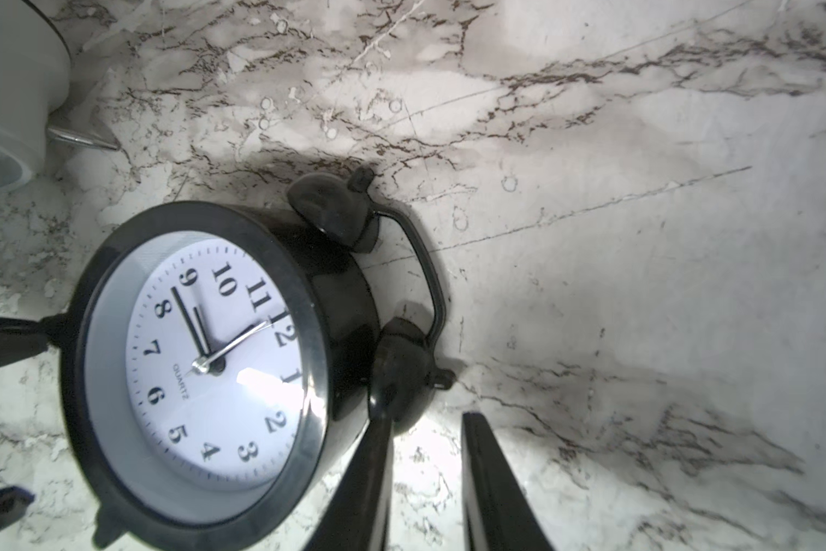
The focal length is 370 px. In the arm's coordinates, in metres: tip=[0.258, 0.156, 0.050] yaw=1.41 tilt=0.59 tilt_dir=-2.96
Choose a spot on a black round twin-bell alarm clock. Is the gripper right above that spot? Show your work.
Black round twin-bell alarm clock: at (223, 342)
Going straight down, the gripper lands at: (453, 388)
Offset right in the image ≈ -0.077 m
Offset up in the image ≈ 0.017 m
Image right, in the arm's axes = (cos(yaw), sin(yaw)) = (cos(1.41), sin(1.41)) = (0.160, 0.987)
Image up, in the arm's axes = (-sin(yaw), cos(yaw)) = (-0.987, 0.160)
Move = offset right × image right + offset up × image up = -0.077 × (0.160, 0.987) + 0.017 × (-0.987, 0.160) = (-0.029, -0.073) m
Target = tip + move = (0.258, 0.156) + (-0.029, -0.073) = (0.229, 0.083) m
Distance to move = √((-0.029)² + (-0.073)²) = 0.079 m
Lined up (within 0.02 m)? 0.079 ≥ 0.02, so no
